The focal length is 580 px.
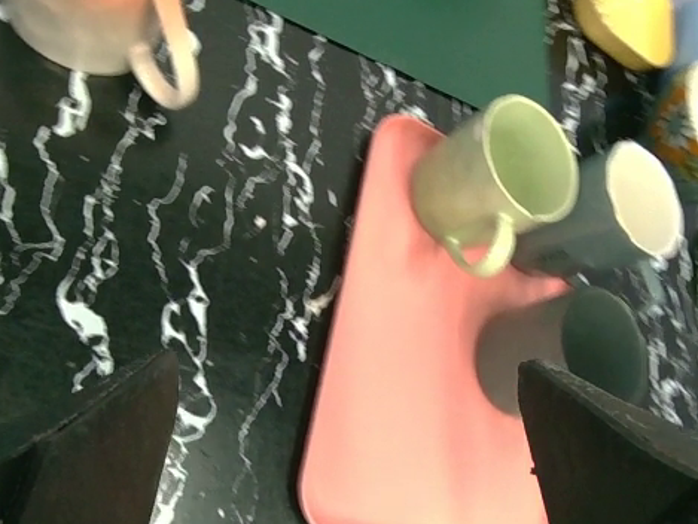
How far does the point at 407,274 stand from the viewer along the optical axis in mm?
420

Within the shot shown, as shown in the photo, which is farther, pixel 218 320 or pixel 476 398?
pixel 476 398

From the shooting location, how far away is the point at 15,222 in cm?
30.2

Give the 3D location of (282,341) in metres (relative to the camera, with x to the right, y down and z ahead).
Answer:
(-0.042, 0.050, 0.360)

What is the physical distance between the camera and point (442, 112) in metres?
0.49

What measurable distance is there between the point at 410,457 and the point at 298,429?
8.3cm

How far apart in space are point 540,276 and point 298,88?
0.793 feet

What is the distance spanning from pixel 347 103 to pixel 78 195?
204mm

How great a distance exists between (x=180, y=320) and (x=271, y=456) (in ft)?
0.31

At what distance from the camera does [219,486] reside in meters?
0.32

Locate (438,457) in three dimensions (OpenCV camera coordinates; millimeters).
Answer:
(62, 135, 392)

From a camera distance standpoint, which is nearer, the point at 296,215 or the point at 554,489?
the point at 554,489

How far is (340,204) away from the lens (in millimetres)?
410

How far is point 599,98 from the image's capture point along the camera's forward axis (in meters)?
0.62

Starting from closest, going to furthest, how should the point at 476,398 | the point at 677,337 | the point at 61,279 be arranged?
1. the point at 61,279
2. the point at 476,398
3. the point at 677,337

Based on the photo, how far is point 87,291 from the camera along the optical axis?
0.31 meters

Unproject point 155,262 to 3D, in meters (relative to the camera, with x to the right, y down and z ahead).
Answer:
(-0.110, 0.001, 0.333)

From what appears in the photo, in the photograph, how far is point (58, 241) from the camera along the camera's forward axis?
12.21 inches

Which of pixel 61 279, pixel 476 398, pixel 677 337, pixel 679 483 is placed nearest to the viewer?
pixel 679 483

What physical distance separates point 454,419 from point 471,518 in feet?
0.23

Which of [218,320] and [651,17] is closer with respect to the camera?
[218,320]

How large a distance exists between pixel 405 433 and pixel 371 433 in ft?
0.09

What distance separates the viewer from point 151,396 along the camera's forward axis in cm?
12.7
